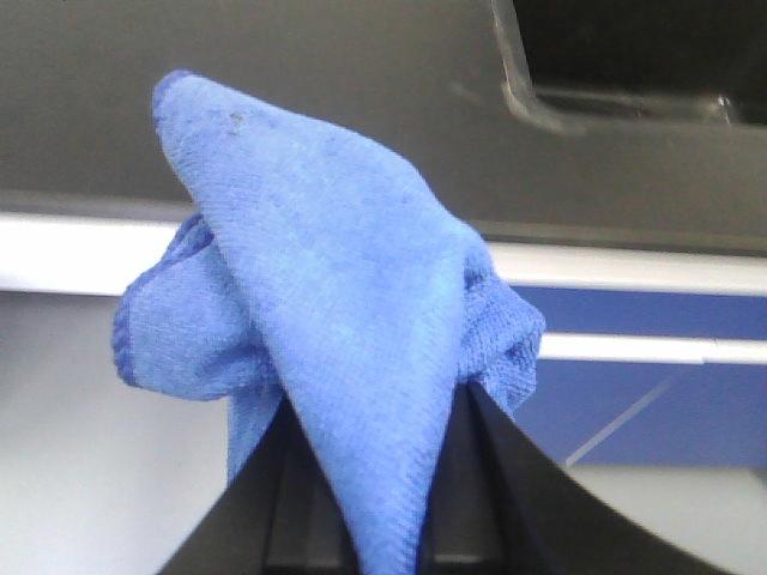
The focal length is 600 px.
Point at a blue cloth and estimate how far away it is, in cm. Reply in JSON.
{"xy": [337, 325], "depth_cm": 10.2}
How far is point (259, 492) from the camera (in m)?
0.08
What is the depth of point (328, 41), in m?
0.55
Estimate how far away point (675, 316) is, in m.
0.62
